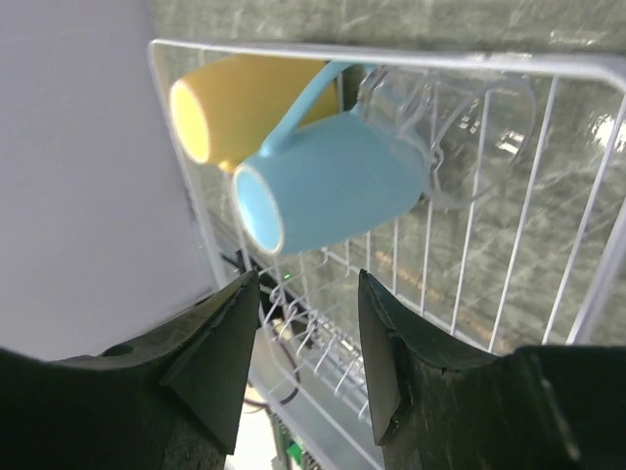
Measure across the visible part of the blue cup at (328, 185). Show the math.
Actual span ≈ 8.6 cm
Edges: (278, 122), (364, 231)
Span in the image = √((364 - 278)² + (231 - 122)²) = 139 px
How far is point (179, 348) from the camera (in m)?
0.075
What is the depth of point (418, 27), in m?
0.237
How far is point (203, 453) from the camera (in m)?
0.082
